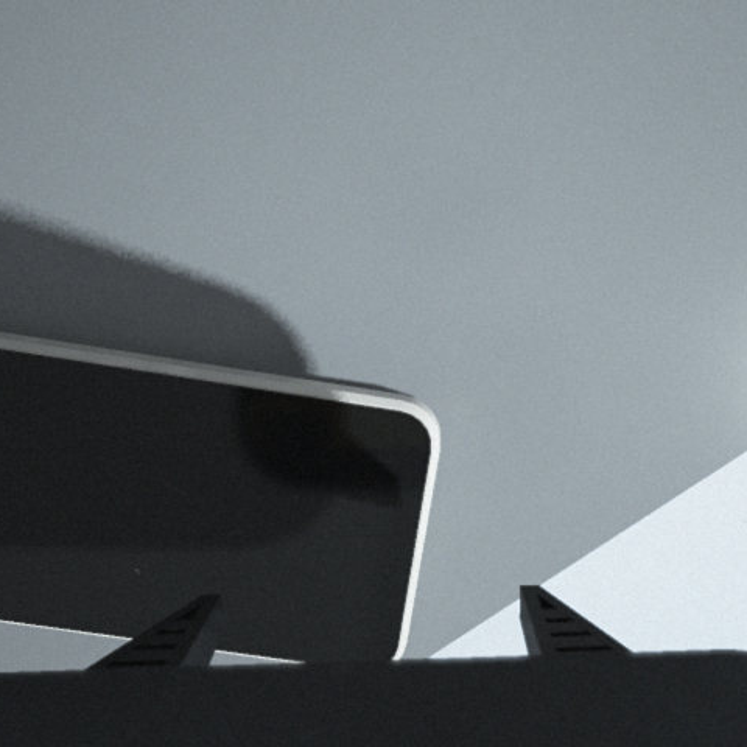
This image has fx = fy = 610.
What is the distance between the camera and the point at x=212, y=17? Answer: About 12.8 centimeters
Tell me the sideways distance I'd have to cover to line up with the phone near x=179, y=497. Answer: Left: 4.9 centimeters
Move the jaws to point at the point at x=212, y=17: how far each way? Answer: Left: 3.4 centimeters and up: 11.4 centimeters
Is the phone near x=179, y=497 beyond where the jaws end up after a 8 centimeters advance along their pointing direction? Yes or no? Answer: No
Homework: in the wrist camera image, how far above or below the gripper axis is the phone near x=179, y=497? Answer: Up: 0.8 centimeters
